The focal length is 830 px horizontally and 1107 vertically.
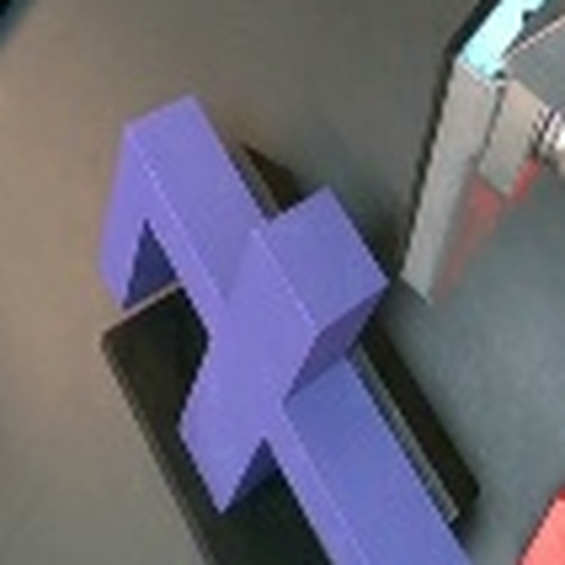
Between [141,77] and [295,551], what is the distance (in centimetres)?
16.9

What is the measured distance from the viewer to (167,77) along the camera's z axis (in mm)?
366

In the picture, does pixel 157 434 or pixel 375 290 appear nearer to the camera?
pixel 375 290

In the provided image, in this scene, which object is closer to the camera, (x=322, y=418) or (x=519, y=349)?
(x=322, y=418)

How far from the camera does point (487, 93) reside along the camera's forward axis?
0.12 m

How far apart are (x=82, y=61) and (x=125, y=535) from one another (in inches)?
6.48

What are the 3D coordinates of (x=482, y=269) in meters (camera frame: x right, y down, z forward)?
(0.073, -0.004, 0.314)

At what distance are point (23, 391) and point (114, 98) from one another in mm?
112

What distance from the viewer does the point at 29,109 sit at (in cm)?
39.3

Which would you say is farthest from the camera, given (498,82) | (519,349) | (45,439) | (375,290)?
(45,439)

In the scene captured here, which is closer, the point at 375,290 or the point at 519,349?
the point at 375,290

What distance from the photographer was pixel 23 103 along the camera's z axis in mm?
394

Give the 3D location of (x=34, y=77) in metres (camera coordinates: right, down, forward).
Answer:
(-0.121, -0.075, 0.392)

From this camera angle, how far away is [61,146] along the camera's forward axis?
1.262ft

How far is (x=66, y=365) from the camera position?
0.38 metres

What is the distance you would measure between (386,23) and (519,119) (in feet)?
0.74

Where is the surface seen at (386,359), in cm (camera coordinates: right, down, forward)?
(3.6, 2.0, 29.7)

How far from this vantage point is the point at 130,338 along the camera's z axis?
331 mm

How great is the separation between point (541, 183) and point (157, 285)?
0.497ft

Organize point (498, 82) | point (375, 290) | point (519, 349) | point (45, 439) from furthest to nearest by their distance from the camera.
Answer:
1. point (45, 439)
2. point (519, 349)
3. point (375, 290)
4. point (498, 82)

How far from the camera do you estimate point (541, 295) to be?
1.006 ft

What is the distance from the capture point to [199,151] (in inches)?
11.60

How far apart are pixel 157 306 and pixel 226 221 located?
0.07 meters
